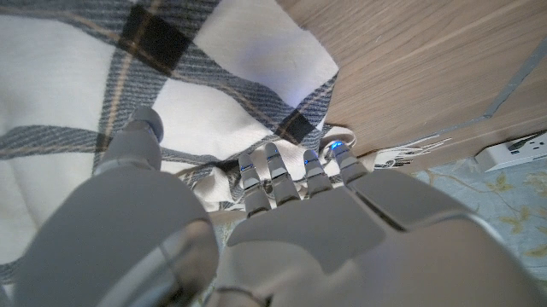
the spot at pixel (401, 126) z-depth: 322 millimeters
the spot at pixel (336, 37) / the spot at pixel (401, 126) distance: 234 millimeters
depth margin the spot at pixel (366, 75) over the spot at pixel (336, 37): 44 millimeters
the spot at pixel (382, 163) distance from the spot at pixel (243, 63): 414 millimeters
